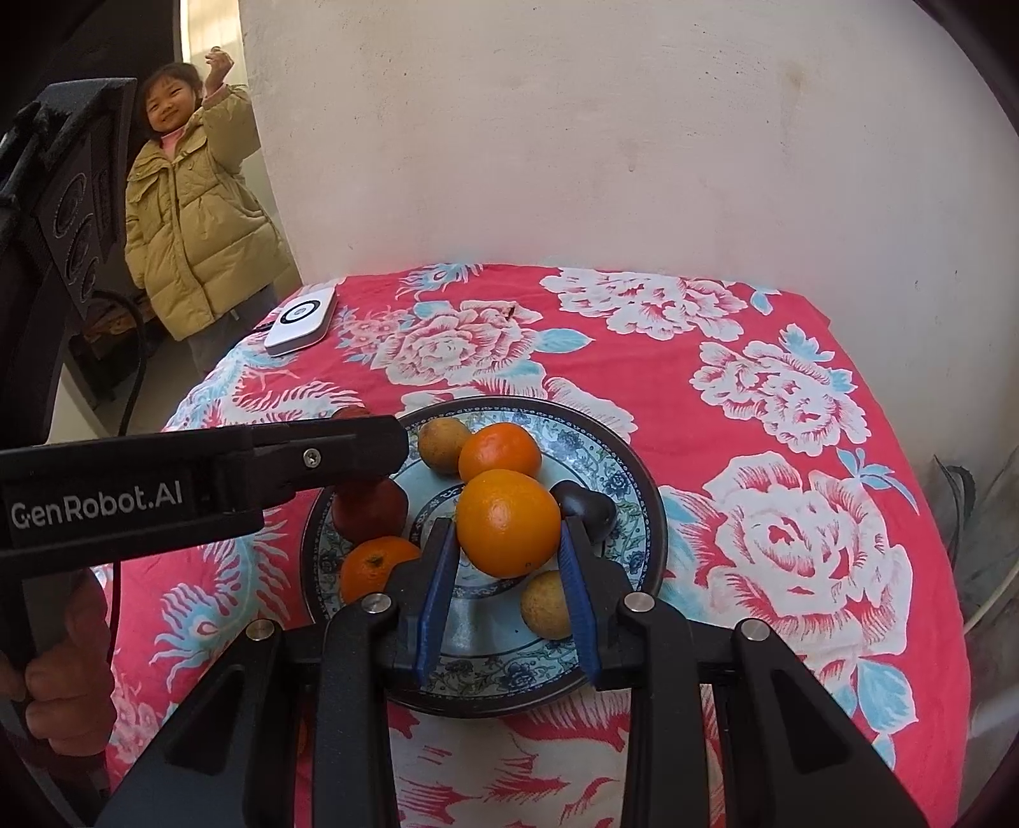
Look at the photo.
Prompt: Always grabbing the leftmost remaining item in view, which of the yellow coat seen at (203, 248) or the orange seen at (507, 518) gets picked second?
Response: the orange

Prompt: Suppose something hits the yellow coat seen at (203, 248) on the side opposite the orange seen at (507, 518). Does the yellow coat seen at (203, 248) move right or left in the image?
Response: right

